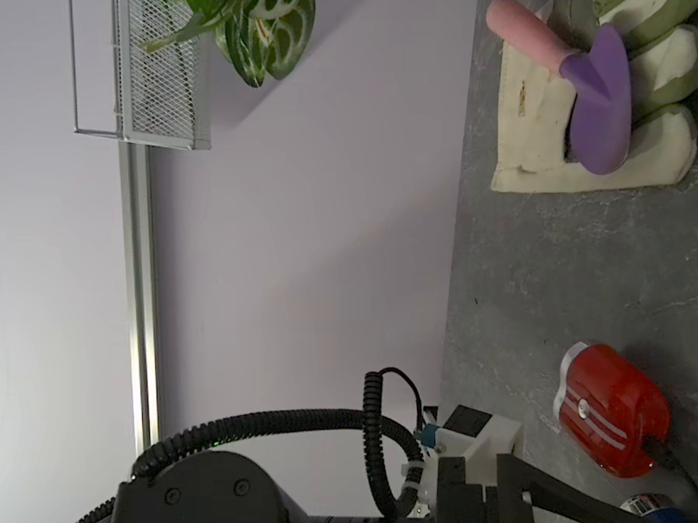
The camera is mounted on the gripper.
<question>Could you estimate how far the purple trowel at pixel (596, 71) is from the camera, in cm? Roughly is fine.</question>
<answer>32 cm</answer>
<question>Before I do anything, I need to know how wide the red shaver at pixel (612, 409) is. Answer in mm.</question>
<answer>61 mm</answer>
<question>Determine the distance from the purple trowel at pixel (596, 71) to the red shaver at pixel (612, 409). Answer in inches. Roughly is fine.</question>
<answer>8 in</answer>
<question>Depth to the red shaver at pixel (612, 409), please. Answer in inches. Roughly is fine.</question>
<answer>11 in</answer>
